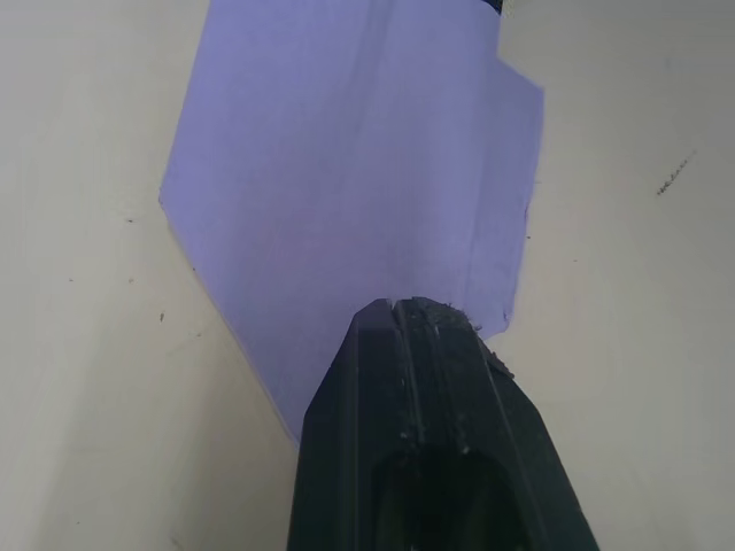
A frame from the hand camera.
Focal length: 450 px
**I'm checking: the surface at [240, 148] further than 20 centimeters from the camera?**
No.

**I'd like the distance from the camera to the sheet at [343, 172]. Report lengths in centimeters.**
About 10.8 centimeters.

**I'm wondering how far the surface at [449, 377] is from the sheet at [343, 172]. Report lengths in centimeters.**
About 6.2 centimeters.

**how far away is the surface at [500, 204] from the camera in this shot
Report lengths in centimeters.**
About 11.2 centimeters.

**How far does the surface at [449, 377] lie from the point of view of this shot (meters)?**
About 0.063 meters.

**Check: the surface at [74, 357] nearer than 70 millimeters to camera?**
No.

